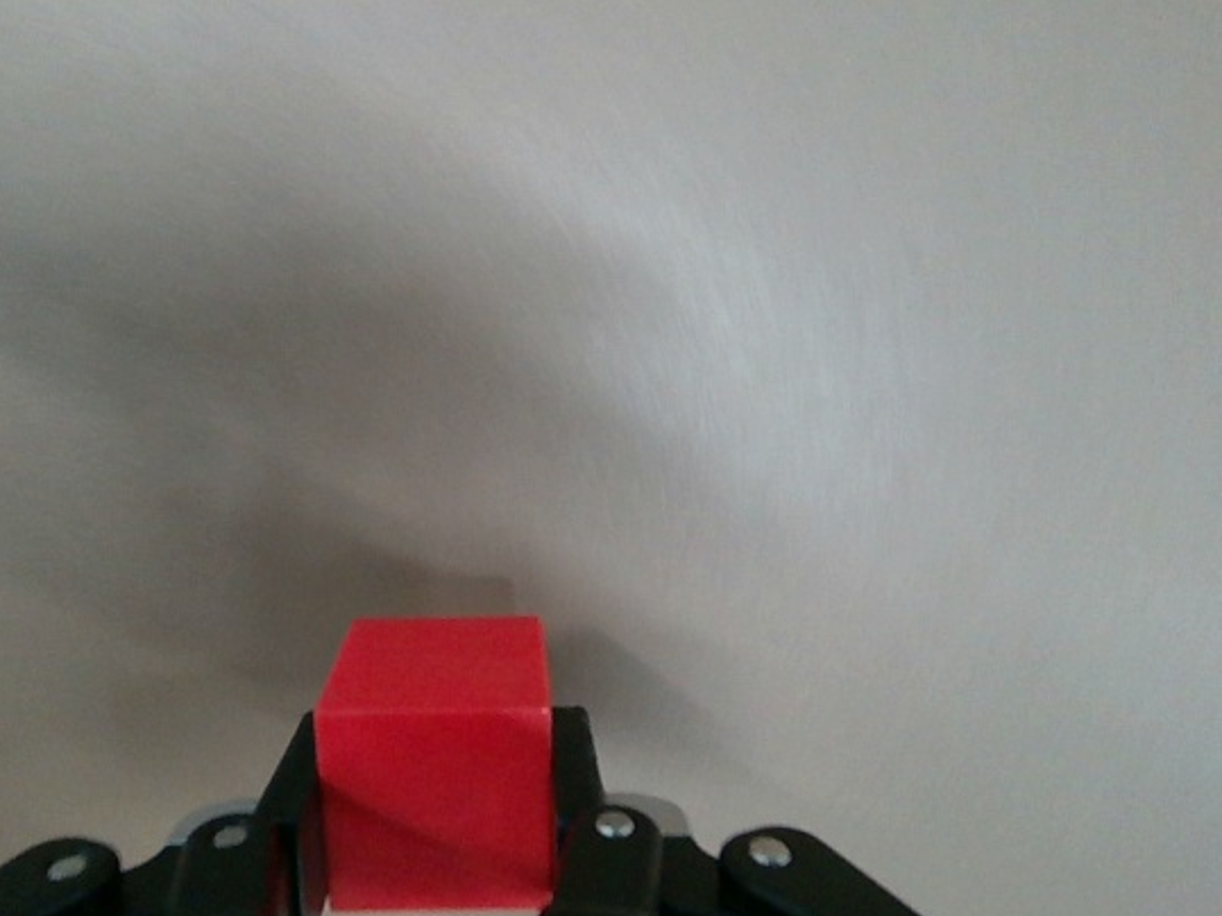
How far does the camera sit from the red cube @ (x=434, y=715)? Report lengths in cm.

I'd say 12.7 centimetres.

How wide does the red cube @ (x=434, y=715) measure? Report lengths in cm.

It's about 3.4 centimetres across.

